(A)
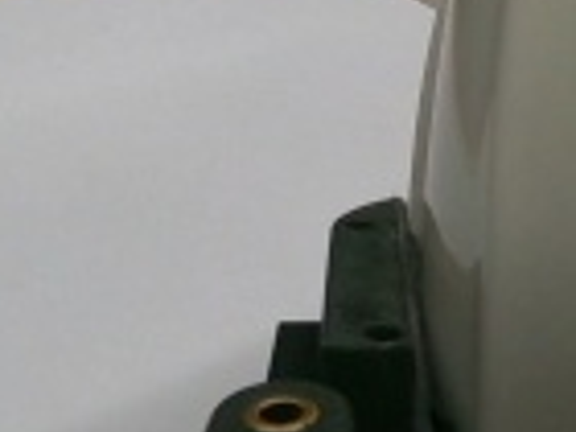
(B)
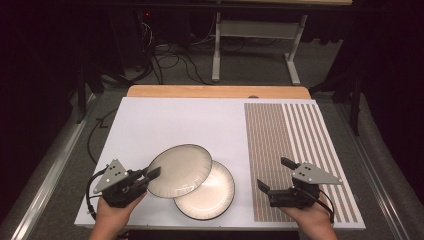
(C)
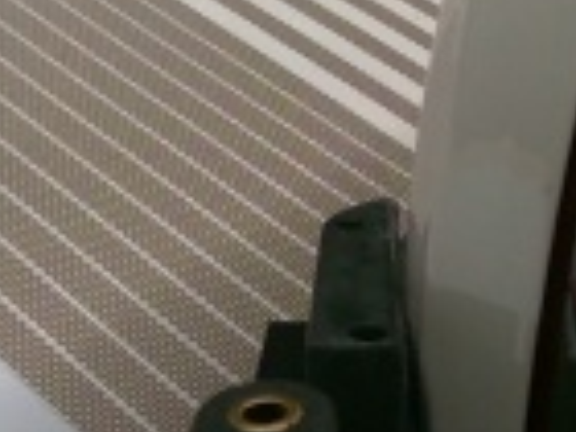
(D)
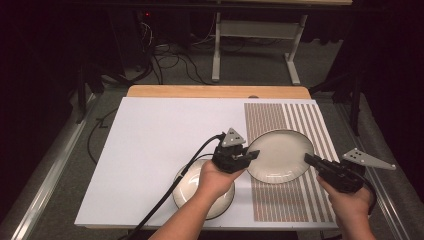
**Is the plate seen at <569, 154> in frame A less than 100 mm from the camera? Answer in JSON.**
{"estimate": true}

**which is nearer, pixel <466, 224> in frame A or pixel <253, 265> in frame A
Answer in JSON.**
{"estimate": "pixel <466, 224> in frame A"}

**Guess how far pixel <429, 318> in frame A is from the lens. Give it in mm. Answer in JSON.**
{"estimate_mm": 85}

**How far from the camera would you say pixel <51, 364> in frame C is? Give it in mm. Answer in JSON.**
{"estimate_mm": 234}

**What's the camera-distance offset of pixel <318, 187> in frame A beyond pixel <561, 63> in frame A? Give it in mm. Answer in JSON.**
{"estimate_mm": 273}

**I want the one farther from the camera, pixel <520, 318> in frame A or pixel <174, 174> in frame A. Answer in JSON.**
{"estimate": "pixel <174, 174> in frame A"}

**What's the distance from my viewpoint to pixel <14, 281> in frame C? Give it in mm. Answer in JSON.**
{"estimate_mm": 250}

